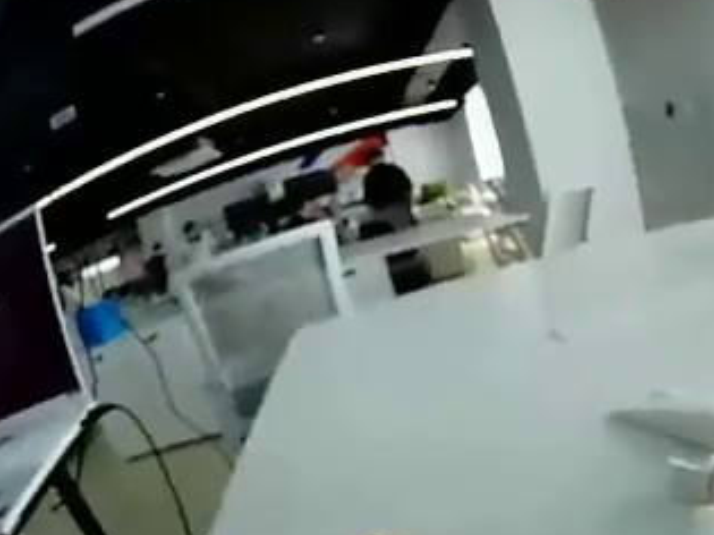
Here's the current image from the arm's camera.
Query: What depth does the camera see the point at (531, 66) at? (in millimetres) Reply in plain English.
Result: The estimated depth of the point at (531, 66) from the camera is 2810 mm.
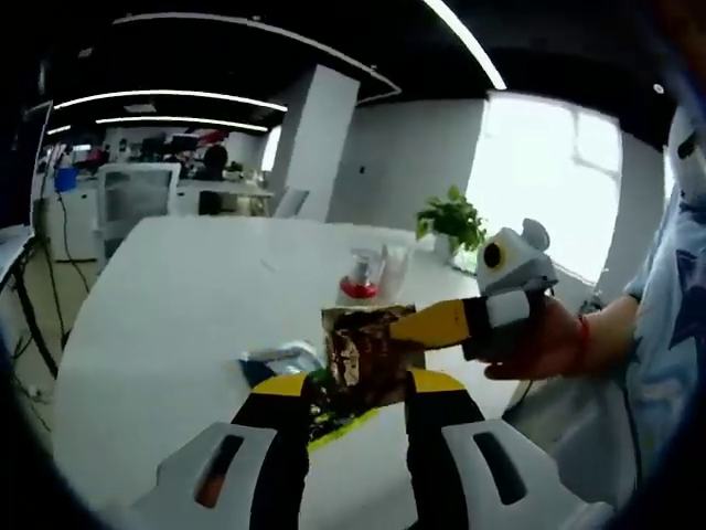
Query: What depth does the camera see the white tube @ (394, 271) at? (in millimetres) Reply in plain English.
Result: The estimated depth of the white tube @ (394, 271) from the camera is 282 mm.
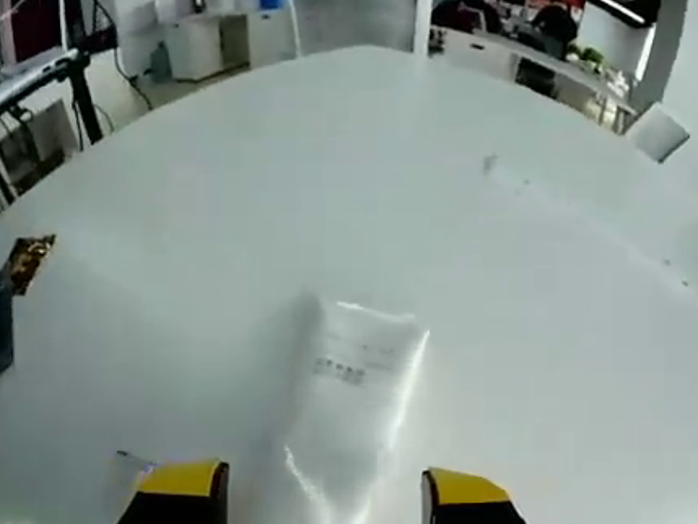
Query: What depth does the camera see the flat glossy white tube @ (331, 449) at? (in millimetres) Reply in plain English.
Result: The estimated depth of the flat glossy white tube @ (331, 449) from the camera is 113 mm.
